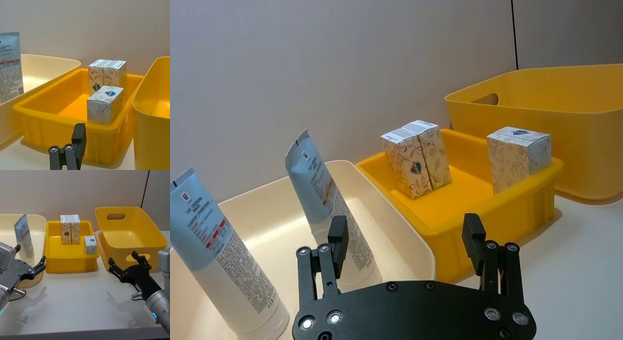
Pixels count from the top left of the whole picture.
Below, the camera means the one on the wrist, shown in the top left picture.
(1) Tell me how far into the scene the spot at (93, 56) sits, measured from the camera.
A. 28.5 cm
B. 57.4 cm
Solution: B. 57.4 cm
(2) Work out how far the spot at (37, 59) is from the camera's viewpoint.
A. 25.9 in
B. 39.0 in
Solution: A. 25.9 in
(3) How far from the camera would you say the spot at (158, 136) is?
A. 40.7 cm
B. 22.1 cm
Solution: B. 22.1 cm
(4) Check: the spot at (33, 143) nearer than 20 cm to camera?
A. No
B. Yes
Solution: A. No
